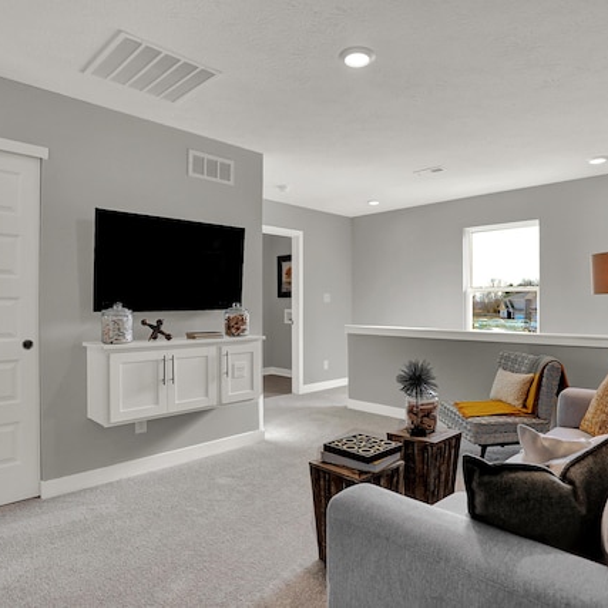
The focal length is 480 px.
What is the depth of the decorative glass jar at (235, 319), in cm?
376.8
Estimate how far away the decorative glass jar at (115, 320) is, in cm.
308.8
